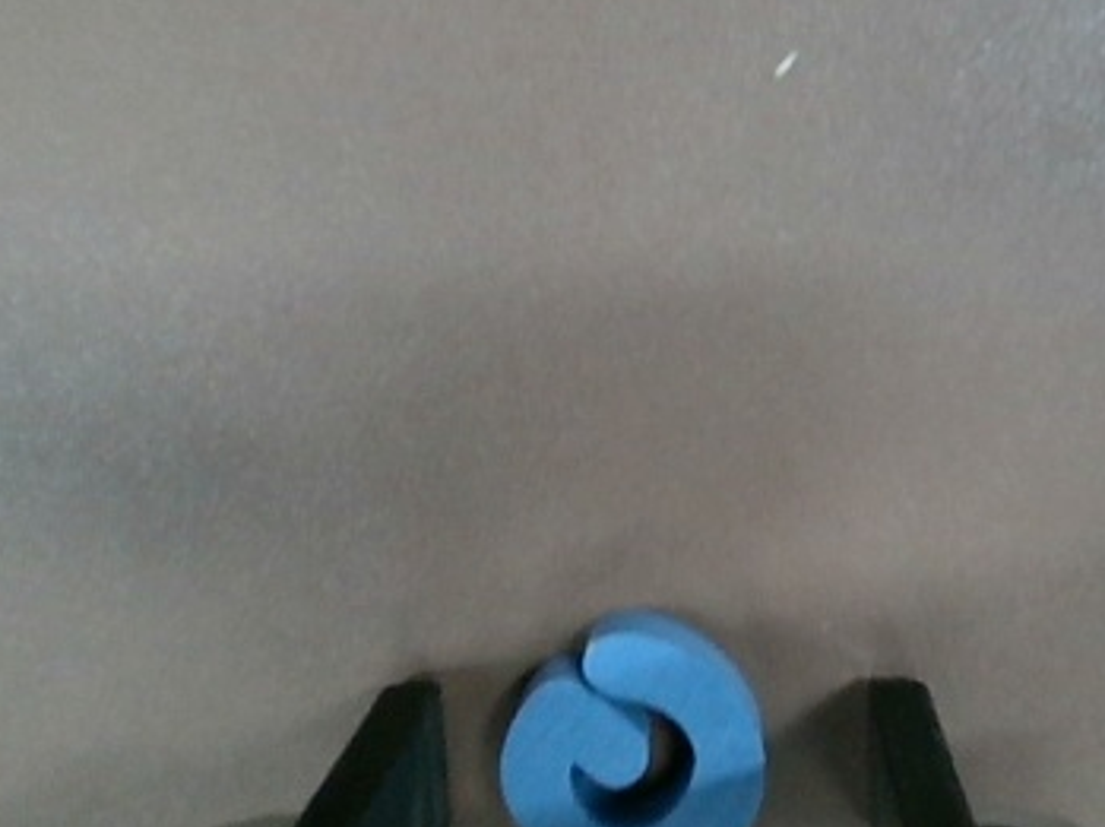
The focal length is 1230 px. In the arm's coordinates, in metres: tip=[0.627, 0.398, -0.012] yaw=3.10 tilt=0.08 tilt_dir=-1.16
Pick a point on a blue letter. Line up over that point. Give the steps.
Blue letter: at (634, 758)
Where the gripper would land: (651, 739)
Error right in the picture ~ 0.000 m
Error up in the picture ~ 0.005 m
Picture right, in the arm's axes = (cos(yaw), sin(yaw)) = (cos(3.10), sin(3.10)) = (-0.999, 0.042)
Picture up, in the arm's axes = (-sin(yaw), cos(yaw)) = (-0.042, -0.999)
Move = error right * picture right + error up * picture up = 0.000 * (-0.999, 0.042) + 0.005 * (-0.042, -0.999) = (0.000, -0.005) m
Goal = tip + move = (0.627, 0.398) + (0.000, -0.005) = (0.627, 0.393) m
Distance to move = sqrt(0.000**2 + (-0.005)**2) = 0.005 m
Already lined up (within 0.02 m)? 0.005 < 0.02, so yes
